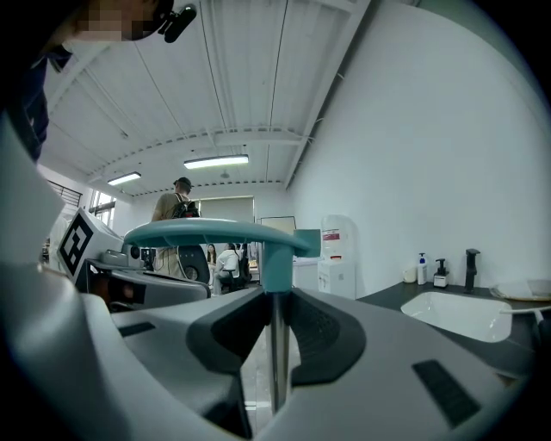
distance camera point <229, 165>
112.1 in
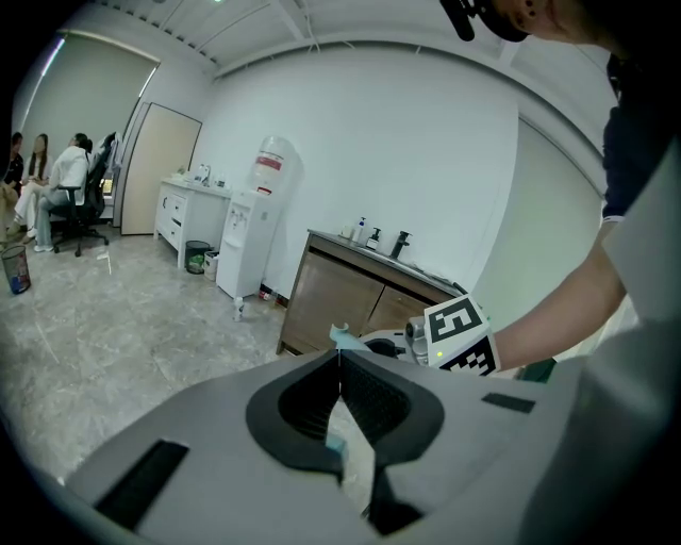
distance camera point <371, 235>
41.2 in
